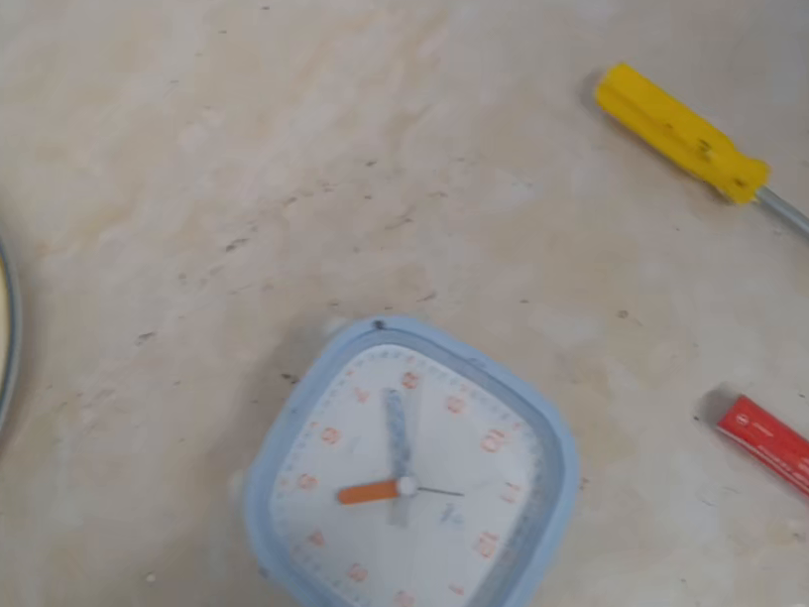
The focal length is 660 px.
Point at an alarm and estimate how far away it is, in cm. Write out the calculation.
Pixel: (411, 498)
Edge pixels: (281, 411), (541, 575)
Size in pixels = √((541 − 281)² + (575 − 411)²) = 307 px
Real size ≈ 9.2 cm
Depth = focal length × real size ÷ size in pixels = 660 × 9.2 ÷ 307 = 19.8 cm
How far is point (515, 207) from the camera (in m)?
0.258
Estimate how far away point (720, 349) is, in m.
0.227
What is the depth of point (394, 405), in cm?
21.9
